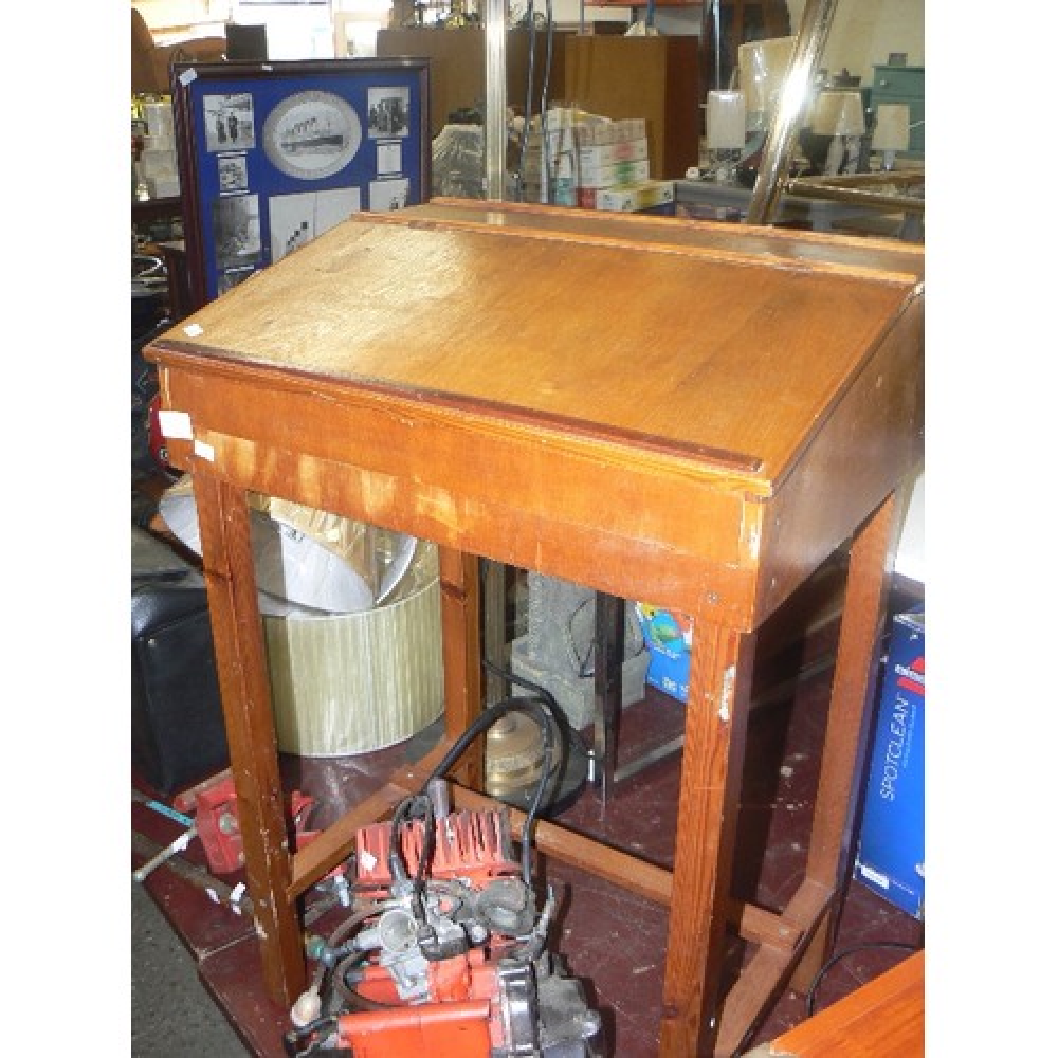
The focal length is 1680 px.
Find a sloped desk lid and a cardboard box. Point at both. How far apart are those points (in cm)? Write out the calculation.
Sloped desk lid: at (578, 320), depth ≈ 158.9 cm
Cardboard box: at (898, 777), depth ≈ 215.9 cm
Gap across the image ≈ 67.3 cm
Depth gap = 215.9 − 158.9 = 57.0 cm
Distance = √(gap across the image² + depth gap²) = √(67.3² + 57.0²) = 88.2 cm
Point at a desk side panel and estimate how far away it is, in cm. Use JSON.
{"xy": [483, 487], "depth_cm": 151.8}
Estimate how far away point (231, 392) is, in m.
1.65
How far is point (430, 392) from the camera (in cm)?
151.8
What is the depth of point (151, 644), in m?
2.37
